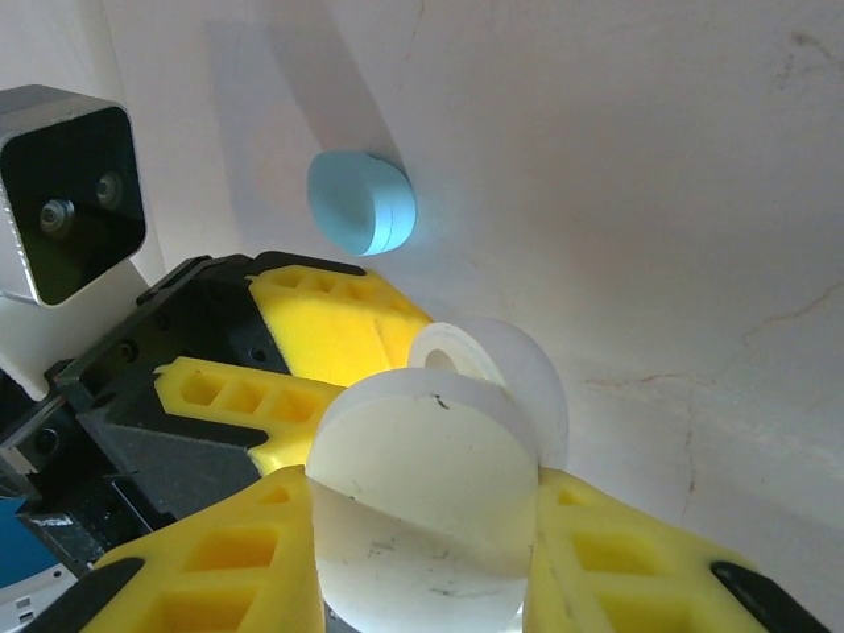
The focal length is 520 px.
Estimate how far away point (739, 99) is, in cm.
12.0
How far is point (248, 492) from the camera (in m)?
0.081
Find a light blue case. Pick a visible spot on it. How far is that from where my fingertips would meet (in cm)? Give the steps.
Where the fingertips would meet: at (426, 501), depth ~ 9.4 cm
Light blue case: at (363, 202), depth ~ 21.2 cm
Forward = object depth - fingertip depth = 21.2 - 9.4 = 11.8 cm
Right of the fingertips ~ -2.4 cm
Down from the fingertips ~ -8.0 cm
Straight-line distance = sqrt(forward**2 + right**2 + down**2) = sqrt(11.8**2 + (-2.4)**2 + (-8.0)**2) = 14.5 cm
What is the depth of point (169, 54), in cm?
44.1
